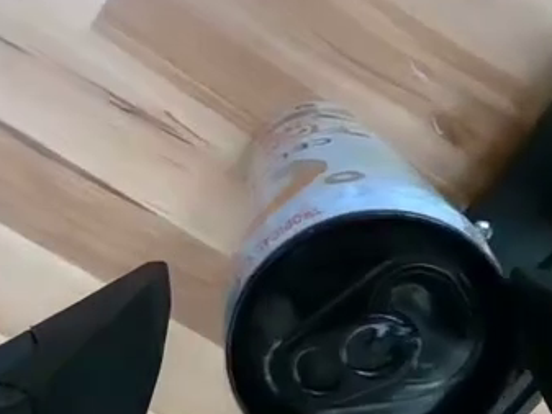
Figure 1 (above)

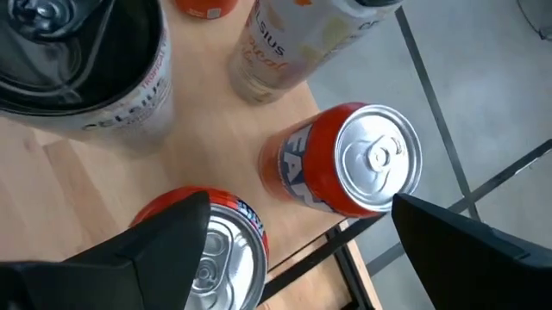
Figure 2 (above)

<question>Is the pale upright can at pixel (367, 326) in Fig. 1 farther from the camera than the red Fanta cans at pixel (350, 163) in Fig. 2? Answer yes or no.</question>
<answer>no</answer>
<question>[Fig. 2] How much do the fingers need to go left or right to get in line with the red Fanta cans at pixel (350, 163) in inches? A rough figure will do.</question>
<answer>right 1 inch</answer>
